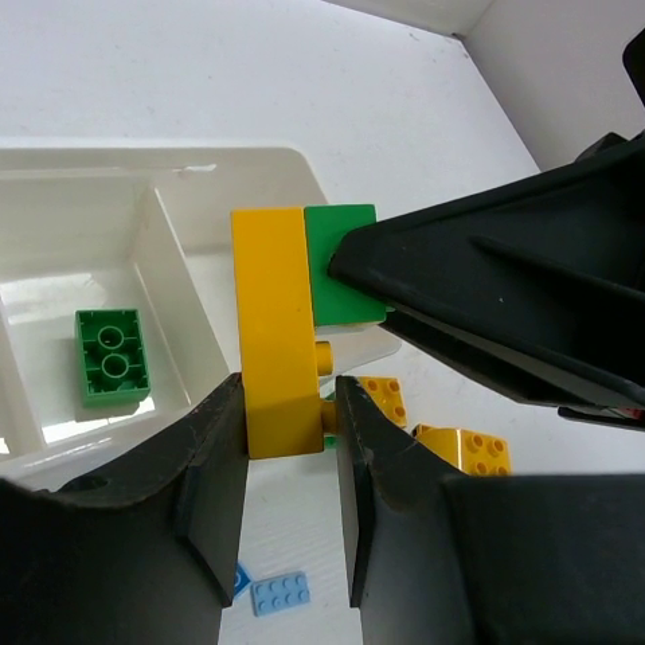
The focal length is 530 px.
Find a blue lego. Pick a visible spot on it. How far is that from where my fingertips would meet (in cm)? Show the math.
Where the fingertips would meet: pixel (302, 387), depth ≈ 14.9 cm
Blue lego: pixel (280, 594), depth ≈ 28.0 cm
Ahead = object depth − fingertip depth = 28.0 − 14.9 = 13.1 cm
Right of the fingertips ≈ -1.7 cm
Down from the fingertips ≈ 12.6 cm
Total distance = √(ahead² + right² + down²) = √(13.1² + (-1.7)² + 12.6²) = 18.3 cm
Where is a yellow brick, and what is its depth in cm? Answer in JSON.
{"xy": [272, 323], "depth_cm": 13.4}
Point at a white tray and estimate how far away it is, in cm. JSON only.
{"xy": [251, 168], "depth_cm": 30.6}
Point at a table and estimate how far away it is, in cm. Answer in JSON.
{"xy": [93, 67], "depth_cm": 38.7}
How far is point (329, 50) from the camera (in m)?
0.560
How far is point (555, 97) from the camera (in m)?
0.690
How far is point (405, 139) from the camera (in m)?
0.549
